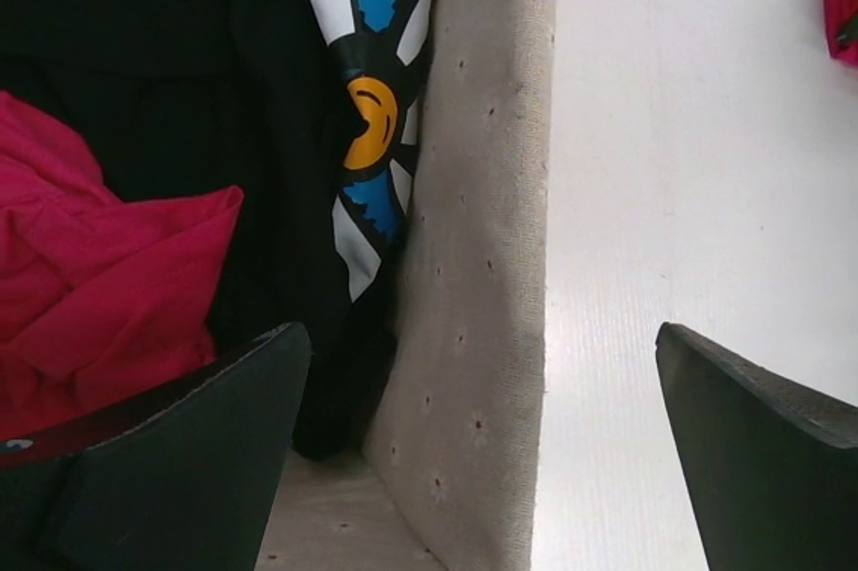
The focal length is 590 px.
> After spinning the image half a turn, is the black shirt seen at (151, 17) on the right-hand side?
Yes
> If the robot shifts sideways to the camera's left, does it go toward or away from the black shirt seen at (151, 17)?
Toward
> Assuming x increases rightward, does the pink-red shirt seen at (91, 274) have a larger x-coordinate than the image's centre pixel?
No
